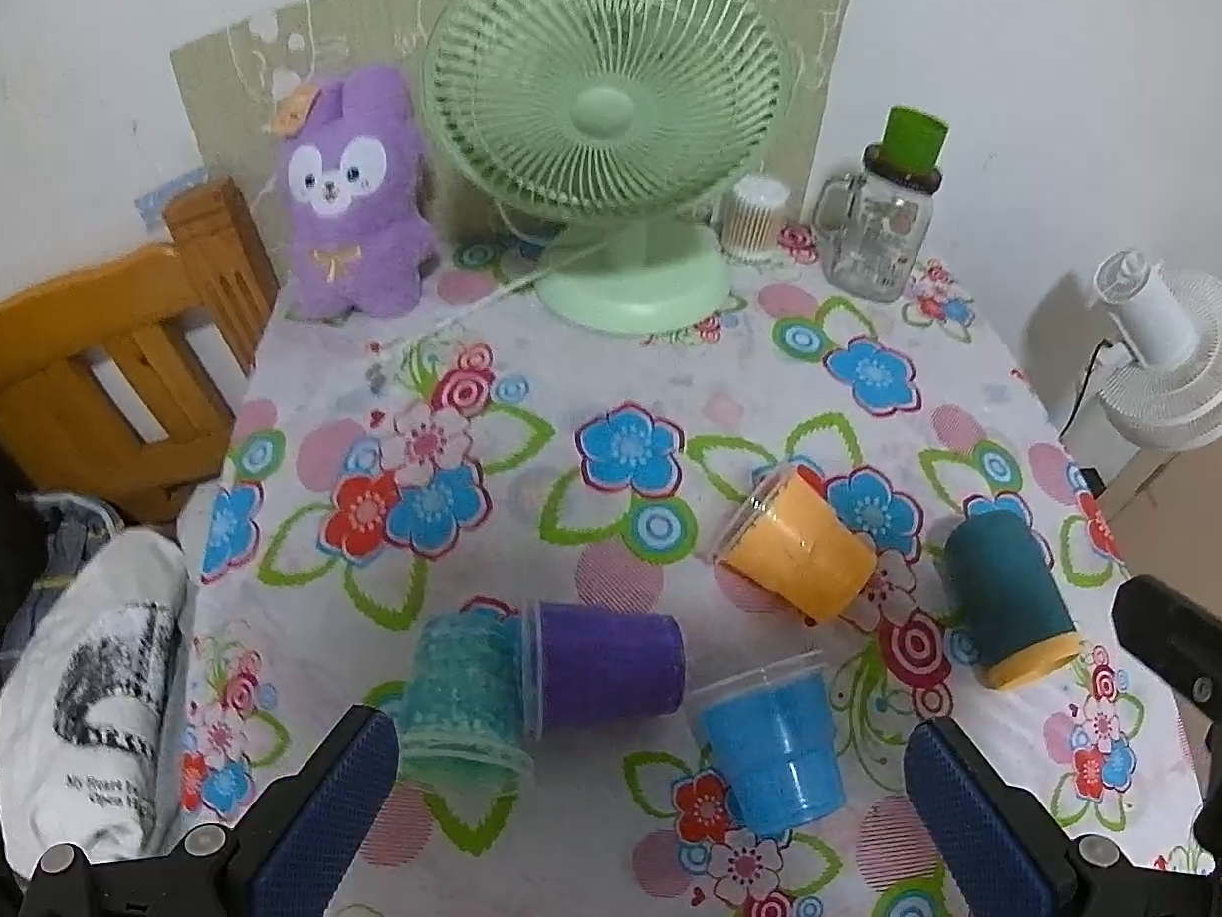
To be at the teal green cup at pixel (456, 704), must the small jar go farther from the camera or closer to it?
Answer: Closer.
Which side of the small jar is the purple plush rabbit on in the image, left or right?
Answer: Left.
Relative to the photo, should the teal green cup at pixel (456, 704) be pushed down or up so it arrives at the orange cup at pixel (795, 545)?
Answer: Up.
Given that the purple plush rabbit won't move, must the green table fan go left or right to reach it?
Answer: Left.
